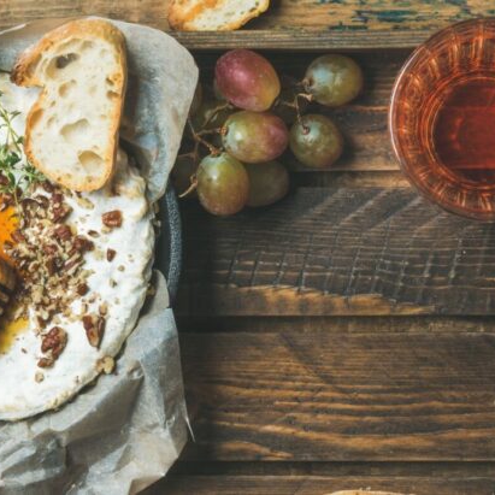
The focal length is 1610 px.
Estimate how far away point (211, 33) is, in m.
0.565
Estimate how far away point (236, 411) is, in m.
0.581
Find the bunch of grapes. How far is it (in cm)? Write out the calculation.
Location: (260, 129)
Opposite edges: (180, 188), (352, 59)
Size in pixels = √((352 - 180)² + (188 - 59)²) = 215 px
True size ≈ 7.5 cm
Distance from the camera = focal length × true size / size in pixels = 1610 × 7.5 / 215 = 56.2 cm
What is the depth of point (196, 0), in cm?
57.6
